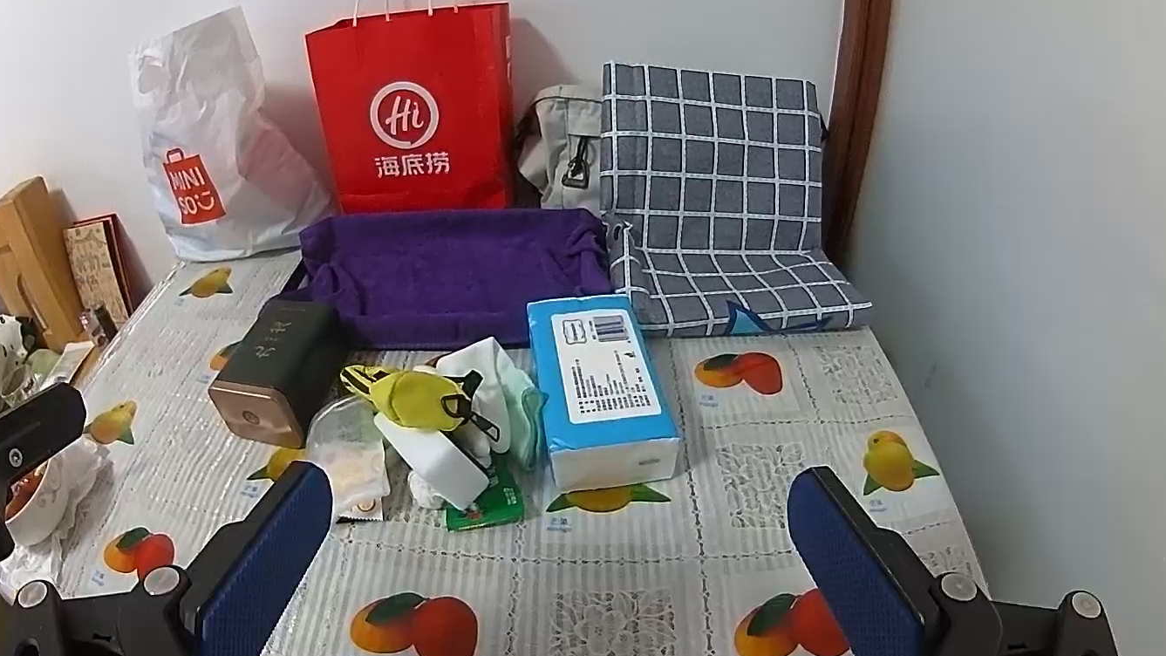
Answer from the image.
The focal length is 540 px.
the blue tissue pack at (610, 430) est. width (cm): 8.1
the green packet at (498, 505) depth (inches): 14.1
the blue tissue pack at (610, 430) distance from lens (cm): 35.2
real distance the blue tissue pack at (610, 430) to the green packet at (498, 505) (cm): 9.5
